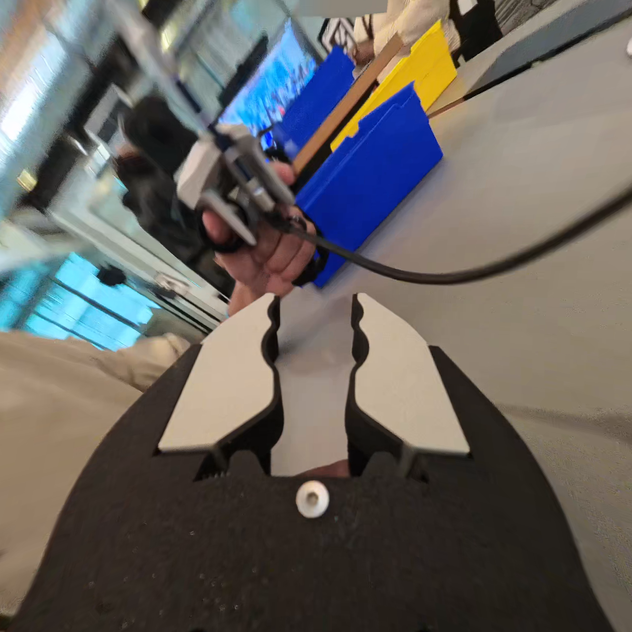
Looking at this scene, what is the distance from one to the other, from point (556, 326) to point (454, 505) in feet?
0.483

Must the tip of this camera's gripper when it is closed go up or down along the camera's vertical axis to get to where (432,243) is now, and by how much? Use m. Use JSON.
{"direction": "up", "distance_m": 0.067}

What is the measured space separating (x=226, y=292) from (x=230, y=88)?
2501 mm

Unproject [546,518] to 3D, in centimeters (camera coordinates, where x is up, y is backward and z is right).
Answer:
(-3.8, -5.0, 4.4)

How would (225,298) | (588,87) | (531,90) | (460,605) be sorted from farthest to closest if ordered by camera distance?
(225,298) > (531,90) > (588,87) > (460,605)

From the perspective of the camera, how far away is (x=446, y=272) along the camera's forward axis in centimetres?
23.8

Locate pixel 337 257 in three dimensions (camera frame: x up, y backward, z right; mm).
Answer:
(91, -415, 33)

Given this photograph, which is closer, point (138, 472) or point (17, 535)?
point (138, 472)

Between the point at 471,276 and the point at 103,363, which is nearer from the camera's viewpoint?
the point at 471,276

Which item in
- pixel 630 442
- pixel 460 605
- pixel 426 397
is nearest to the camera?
pixel 460 605

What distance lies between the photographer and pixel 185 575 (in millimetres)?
41

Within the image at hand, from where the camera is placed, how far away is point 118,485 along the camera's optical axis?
5.4 centimetres

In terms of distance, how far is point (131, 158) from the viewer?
1.515 metres

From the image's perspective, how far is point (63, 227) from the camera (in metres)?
3.846

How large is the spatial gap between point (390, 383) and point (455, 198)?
0.976 ft

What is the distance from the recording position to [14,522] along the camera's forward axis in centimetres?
18.0

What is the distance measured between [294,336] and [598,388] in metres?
0.325

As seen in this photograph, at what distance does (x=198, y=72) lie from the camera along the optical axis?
3.921 metres

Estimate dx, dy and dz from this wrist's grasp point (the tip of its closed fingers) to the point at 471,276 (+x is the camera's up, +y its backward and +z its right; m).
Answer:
(0.011, 0.002, 0.083)

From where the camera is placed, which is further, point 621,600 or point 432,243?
point 432,243

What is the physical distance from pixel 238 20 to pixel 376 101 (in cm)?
503.2

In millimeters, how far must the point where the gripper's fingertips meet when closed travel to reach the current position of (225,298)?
2807

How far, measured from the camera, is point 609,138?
0.193 m

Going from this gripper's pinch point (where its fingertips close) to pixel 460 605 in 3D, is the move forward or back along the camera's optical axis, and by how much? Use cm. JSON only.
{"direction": "back", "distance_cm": 10.5}

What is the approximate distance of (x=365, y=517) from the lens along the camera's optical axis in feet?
0.154

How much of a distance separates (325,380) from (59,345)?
0.339 metres

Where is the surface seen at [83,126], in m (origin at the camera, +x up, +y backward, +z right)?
(2.401, -3.360, -2.947)
